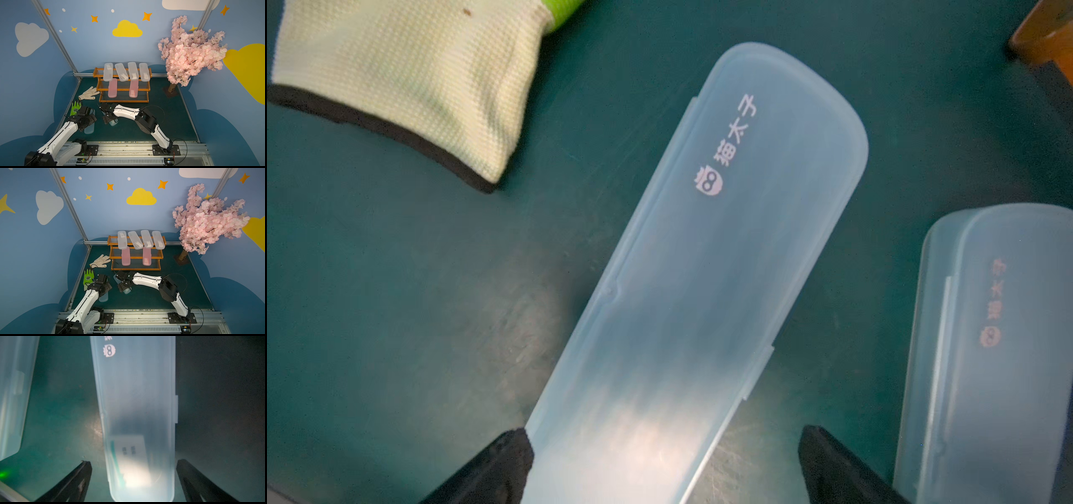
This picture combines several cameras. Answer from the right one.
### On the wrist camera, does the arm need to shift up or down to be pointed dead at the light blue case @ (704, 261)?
Up.

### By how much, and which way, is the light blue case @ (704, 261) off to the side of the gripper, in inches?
Right 0.7 inches.

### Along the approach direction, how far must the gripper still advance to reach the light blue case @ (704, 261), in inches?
1.9 inches.

